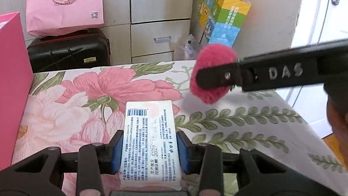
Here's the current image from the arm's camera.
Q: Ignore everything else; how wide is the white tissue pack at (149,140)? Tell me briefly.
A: Maybe 3.6 cm.
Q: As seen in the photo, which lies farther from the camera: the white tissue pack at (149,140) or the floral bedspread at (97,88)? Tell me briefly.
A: Farther: the floral bedspread
